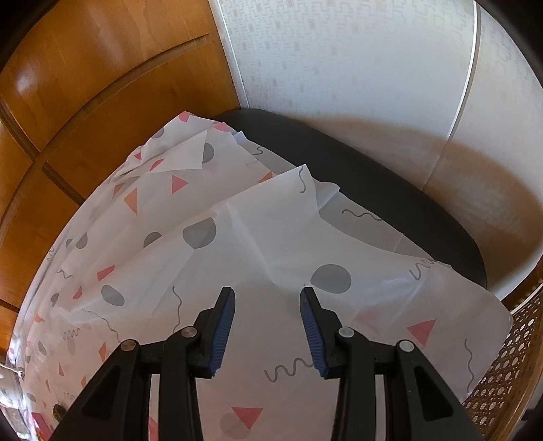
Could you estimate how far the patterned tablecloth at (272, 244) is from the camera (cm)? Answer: 16.4cm
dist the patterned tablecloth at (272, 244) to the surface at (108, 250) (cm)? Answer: 24.1cm
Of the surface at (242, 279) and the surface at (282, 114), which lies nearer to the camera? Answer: The surface at (242, 279)
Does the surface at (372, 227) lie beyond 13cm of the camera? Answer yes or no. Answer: Yes
